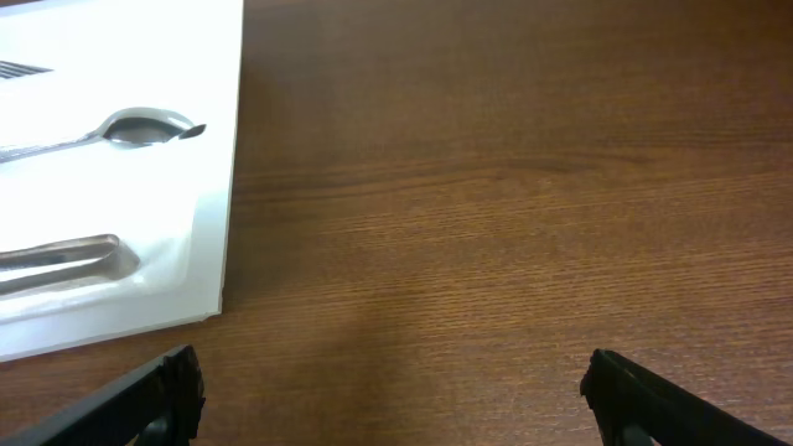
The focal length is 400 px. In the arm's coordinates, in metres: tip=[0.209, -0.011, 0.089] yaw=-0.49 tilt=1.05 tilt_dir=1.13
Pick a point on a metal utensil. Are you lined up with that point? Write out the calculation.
Metal utensil: pixel (97, 254)
Going straight down, the gripper lands at: (411, 435)
Gap right in the image ~ -0.174 m
Gap up in the image ~ 0.088 m
Image right, in the arm's axes = (cos(yaw), sin(yaw)) = (cos(-0.49), sin(-0.49)) = (0.882, -0.471)
Image up, in the arm's axes = (-sin(yaw), cos(yaw)) = (0.471, 0.882)
Move = gap right * image right + gap up * image up = -0.174 * (0.882, -0.471) + 0.088 * (0.471, 0.882) = (-0.112, 0.160) m
New position = tip + move = (0.209, -0.011) + (-0.112, 0.160) = (0.097, 0.149) m
Distance to move = sqrt((-0.112)**2 + 0.160**2) = 0.195 m
Lined up (within 0.02 m)? 0.195 >= 0.02, so no
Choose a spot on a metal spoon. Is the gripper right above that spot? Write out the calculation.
Metal spoon: pixel (139, 128)
Going straight down, the gripper lands at: (411, 435)
Gap right in the image ~ -0.196 m
Gap up in the image ~ 0.200 m
Image right, in the arm's axes = (cos(yaw), sin(yaw)) = (cos(-0.49), sin(-0.49)) = (0.882, -0.471)
Image up, in the arm's axes = (-sin(yaw), cos(yaw)) = (0.471, 0.882)
Move = gap right * image right + gap up * image up = -0.196 * (0.882, -0.471) + 0.200 * (0.471, 0.882) = (-0.079, 0.269) m
New position = tip + move = (0.209, -0.011) + (-0.079, 0.269) = (0.130, 0.258) m
Distance to move = sqrt((-0.079)**2 + 0.269**2) = 0.280 m
Lined up (within 0.02 m)? 0.280 >= 0.02, so no
